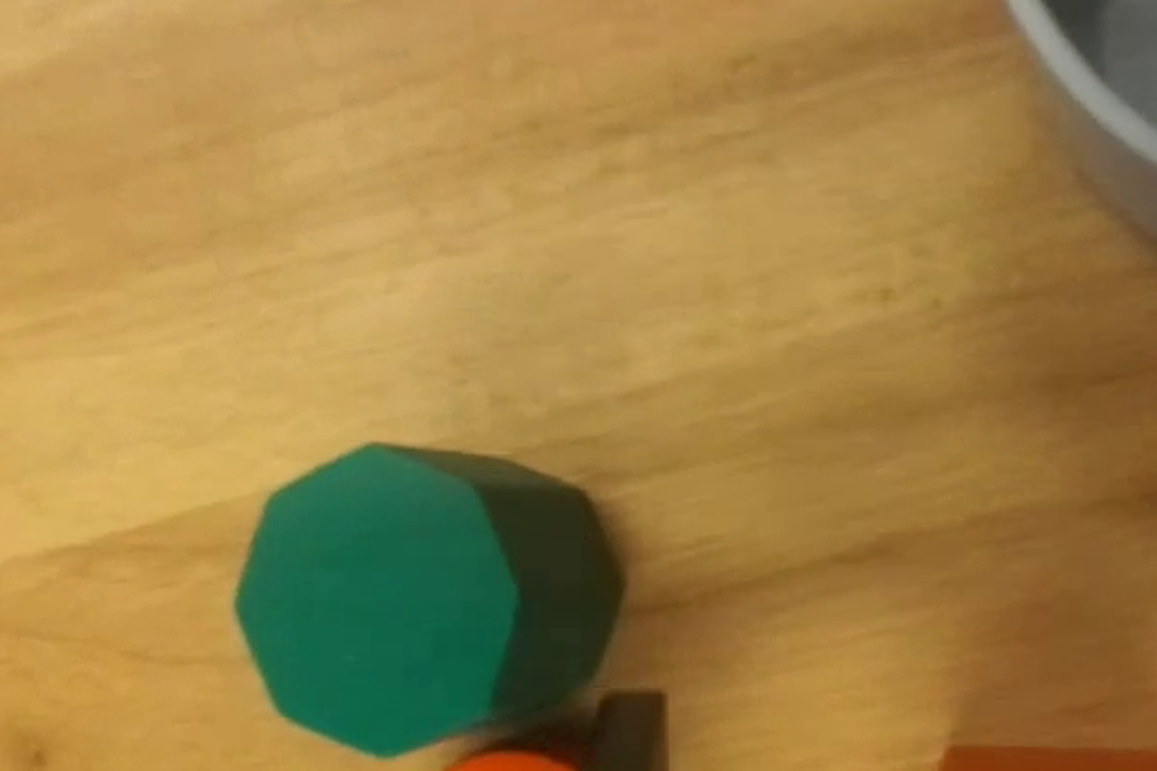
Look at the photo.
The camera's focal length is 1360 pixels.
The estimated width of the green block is 5.0 centimetres.
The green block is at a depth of 16.5 centimetres.
